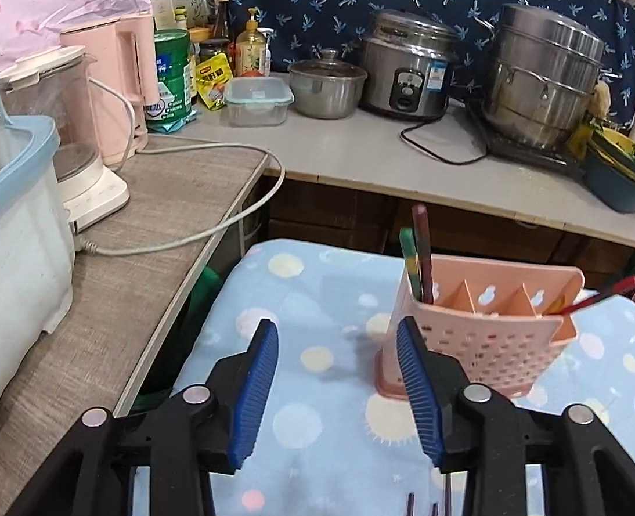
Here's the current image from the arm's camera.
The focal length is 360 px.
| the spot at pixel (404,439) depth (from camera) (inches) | 12.1 |
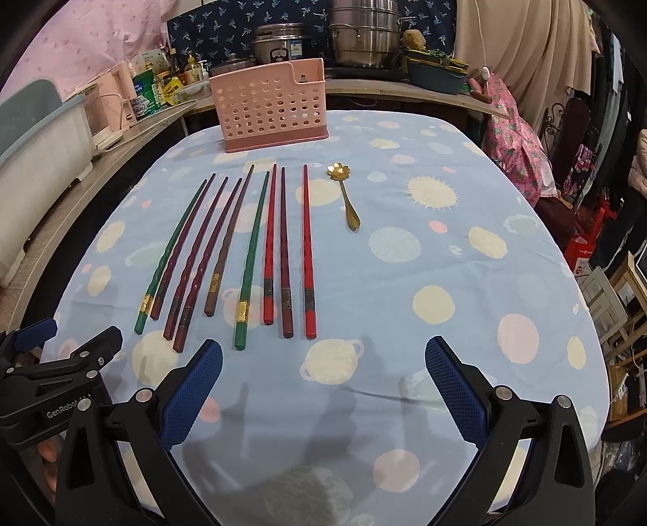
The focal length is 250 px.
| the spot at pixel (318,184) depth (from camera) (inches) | 11.5 |
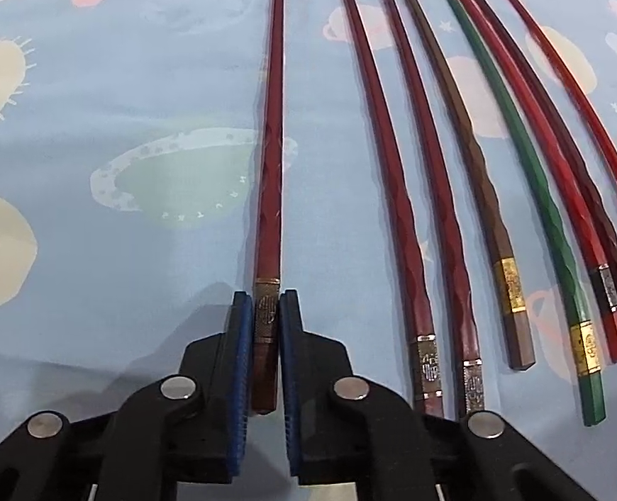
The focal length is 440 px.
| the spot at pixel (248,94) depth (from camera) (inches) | 6.4 |
